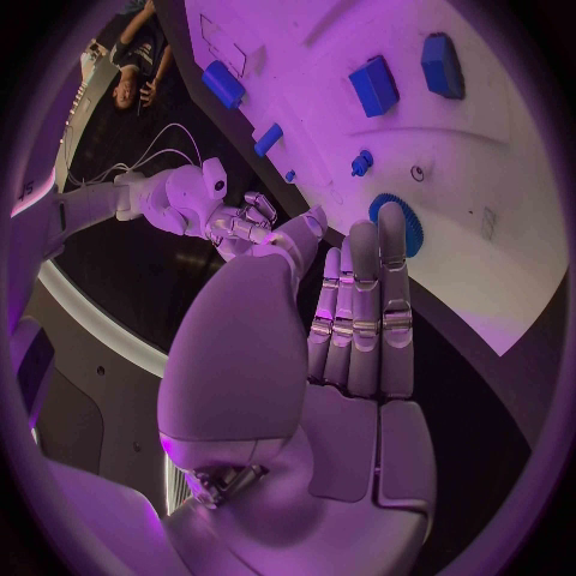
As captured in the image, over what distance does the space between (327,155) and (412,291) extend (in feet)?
0.624

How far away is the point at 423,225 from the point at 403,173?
42 mm

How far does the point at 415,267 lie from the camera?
0.161 meters

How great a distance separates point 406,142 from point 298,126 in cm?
11.9

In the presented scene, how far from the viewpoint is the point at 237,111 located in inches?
9.12

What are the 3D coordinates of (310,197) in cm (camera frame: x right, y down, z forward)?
(3.7, -13.2, 28.0)

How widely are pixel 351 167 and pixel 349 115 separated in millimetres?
55

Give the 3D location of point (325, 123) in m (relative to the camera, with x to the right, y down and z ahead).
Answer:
(0.033, -0.120, 0.117)

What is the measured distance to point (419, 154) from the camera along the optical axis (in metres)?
0.069

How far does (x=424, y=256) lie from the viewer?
0.133 metres

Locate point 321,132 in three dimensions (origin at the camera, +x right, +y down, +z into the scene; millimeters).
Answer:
(31, -124, 132)

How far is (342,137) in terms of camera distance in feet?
0.380

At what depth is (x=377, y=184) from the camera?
0.125m

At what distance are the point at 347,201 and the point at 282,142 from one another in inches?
4.23

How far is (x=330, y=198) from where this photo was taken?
22.3cm

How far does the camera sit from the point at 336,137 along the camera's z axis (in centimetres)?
12.1

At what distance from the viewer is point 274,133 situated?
0.528ft
